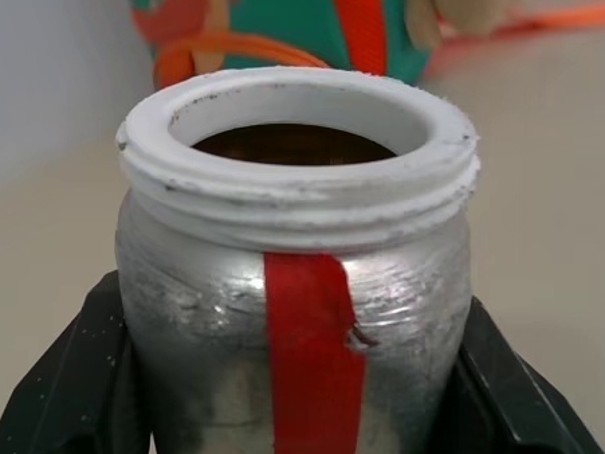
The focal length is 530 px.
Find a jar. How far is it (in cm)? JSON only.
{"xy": [203, 216], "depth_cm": 5.6}
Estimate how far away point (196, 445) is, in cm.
6.8
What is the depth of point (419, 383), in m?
0.062
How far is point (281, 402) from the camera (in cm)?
6.0
